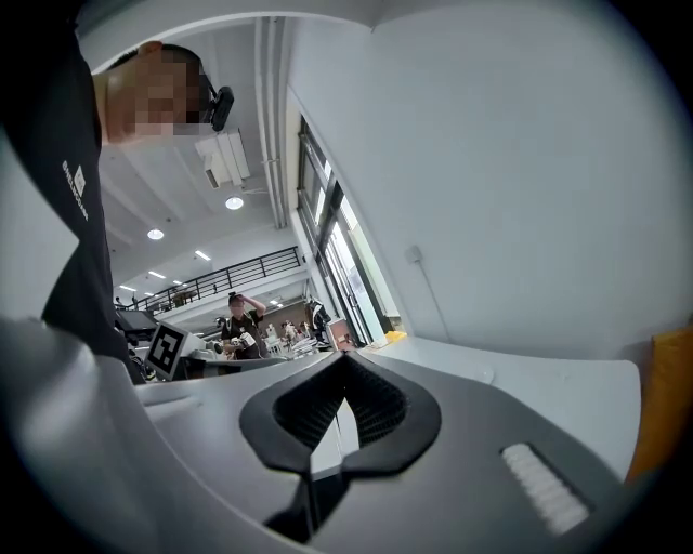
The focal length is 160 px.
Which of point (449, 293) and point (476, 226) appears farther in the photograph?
point (449, 293)

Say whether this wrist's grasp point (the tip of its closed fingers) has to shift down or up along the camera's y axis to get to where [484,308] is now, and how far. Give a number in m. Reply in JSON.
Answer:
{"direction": "down", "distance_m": 0.113}

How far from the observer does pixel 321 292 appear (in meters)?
4.120

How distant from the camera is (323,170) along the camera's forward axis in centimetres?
222.7

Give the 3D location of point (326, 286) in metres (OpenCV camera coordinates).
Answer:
(-0.550, 0.452, 4.164)

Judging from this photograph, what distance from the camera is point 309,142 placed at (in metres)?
2.381

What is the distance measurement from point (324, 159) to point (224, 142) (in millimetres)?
2091

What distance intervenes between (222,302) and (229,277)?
768 mm

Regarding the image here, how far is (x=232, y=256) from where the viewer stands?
4.338m

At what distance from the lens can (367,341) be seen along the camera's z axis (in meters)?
2.715

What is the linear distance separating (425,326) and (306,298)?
4.093m

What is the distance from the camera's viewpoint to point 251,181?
3.474 metres

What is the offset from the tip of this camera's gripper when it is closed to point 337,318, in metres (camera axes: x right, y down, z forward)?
(-0.262, 1.221, 3.944)

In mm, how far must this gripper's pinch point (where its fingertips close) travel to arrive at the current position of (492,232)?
639

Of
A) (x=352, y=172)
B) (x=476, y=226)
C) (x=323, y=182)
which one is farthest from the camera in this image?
(x=323, y=182)

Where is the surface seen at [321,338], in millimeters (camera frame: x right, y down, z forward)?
(-676, 1756, 3915)

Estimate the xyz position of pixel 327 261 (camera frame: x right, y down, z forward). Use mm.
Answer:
(-434, -157, 3468)

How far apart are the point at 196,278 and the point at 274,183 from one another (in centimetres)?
379.5

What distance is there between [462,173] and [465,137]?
13.1 centimetres

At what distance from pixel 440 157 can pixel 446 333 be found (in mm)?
852

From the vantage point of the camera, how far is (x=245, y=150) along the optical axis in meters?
2.645

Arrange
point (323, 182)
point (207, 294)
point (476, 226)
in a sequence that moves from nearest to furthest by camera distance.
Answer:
point (476, 226) → point (323, 182) → point (207, 294)

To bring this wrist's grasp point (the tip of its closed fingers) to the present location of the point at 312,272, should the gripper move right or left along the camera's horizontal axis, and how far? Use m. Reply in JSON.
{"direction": "left", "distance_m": 0.912}

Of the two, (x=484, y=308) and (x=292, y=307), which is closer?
(x=484, y=308)

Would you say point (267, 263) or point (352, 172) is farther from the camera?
point (267, 263)

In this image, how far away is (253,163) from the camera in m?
3.049

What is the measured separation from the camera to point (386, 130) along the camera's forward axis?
0.698 m
